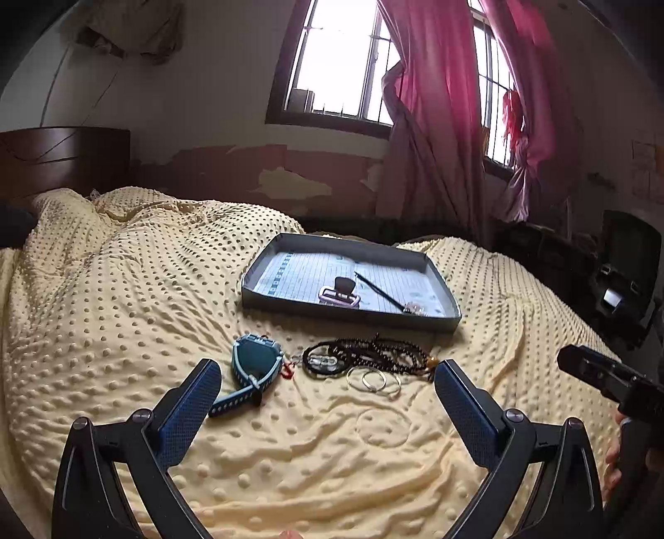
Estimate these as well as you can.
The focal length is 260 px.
(1) Camera distance of the surface at 364,305 in cm? A rough figure will do. Digits only.
Solution: 42
(2) Is it more than 50cm from the camera to the surface at 362,367? True or false?
Solution: False.
(3) Is the surface at 528,324 more remote from the camera than the surface at 498,215? True or false?
Solution: False.
(4) distance camera the surface at 232,377
Answer in cm. A rough figure will do. Digits only.
Solution: 23
